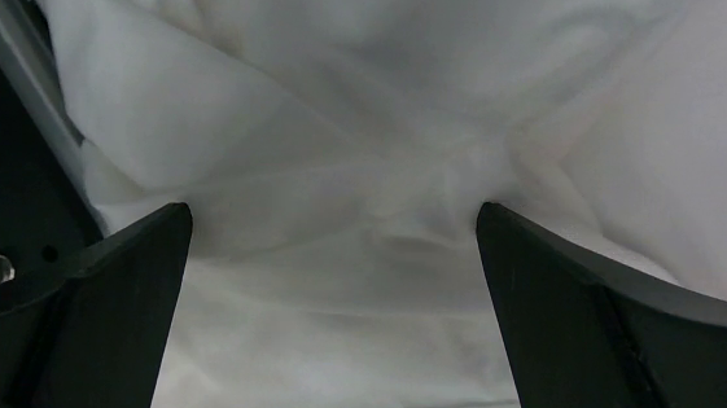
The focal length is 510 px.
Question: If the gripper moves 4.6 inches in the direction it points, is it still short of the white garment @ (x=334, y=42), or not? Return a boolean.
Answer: false

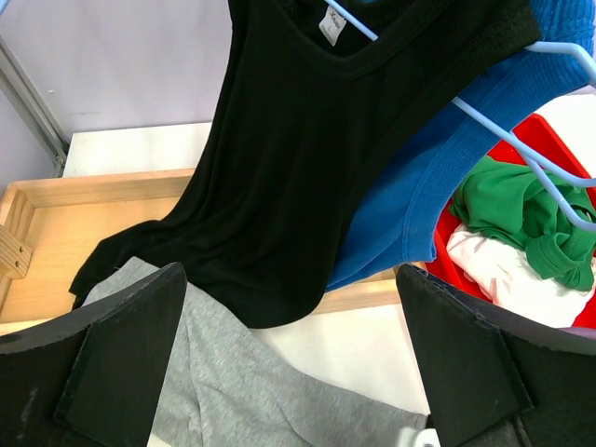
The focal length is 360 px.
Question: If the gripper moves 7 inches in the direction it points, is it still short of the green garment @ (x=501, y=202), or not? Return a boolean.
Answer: true

